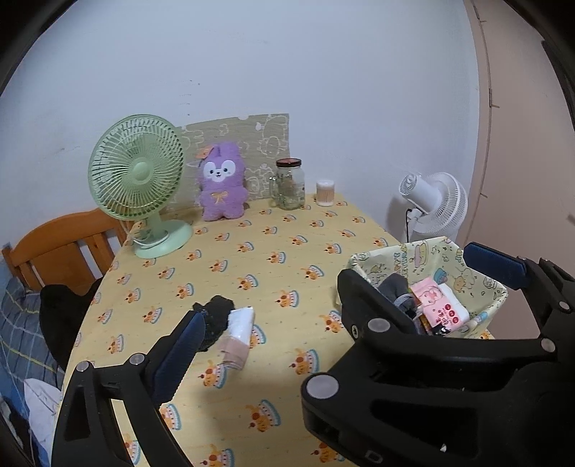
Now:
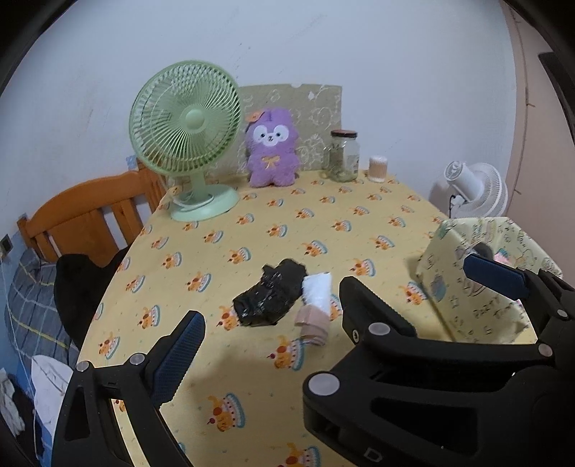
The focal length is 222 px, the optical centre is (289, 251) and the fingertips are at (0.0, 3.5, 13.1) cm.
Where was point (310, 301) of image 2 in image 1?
[231, 333]
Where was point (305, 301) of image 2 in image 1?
[228, 332]
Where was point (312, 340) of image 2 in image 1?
[230, 364]
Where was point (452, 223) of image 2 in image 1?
[363, 256]
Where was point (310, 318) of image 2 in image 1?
[228, 347]
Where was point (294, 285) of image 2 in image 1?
[220, 318]
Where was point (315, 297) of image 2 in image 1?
[235, 329]
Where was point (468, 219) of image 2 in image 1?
[388, 248]
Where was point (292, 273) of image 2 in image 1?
[219, 308]
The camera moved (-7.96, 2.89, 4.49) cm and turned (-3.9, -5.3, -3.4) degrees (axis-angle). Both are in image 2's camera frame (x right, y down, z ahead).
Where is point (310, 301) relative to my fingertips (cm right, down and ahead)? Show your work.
In image 1: (231, 333)
Lens distortion: too large to triangulate
Depth by eye ≈ 23.9 cm
Right of the camera ≈ 2.3 cm
Down from the camera ≈ 5.6 cm
From the fingertips = (right, down, depth) - fingertips = (2.3, 5.6, 23.9) - (0.0, 3.5, 13.1) = (2.3, 2.1, 10.8) cm
Between the fingers? no
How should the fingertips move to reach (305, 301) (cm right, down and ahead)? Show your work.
In image 1: (228, 332)
Lens distortion: too large to triangulate
Depth by eye ≈ 24.5 cm
Right of the camera ≈ 1.8 cm
Down from the camera ≈ 5.7 cm
From the fingertips = (right, down, depth) - fingertips = (1.8, 5.7, 24.5) - (0.0, 3.5, 13.1) = (1.8, 2.2, 11.4) cm
Between the fingers? no
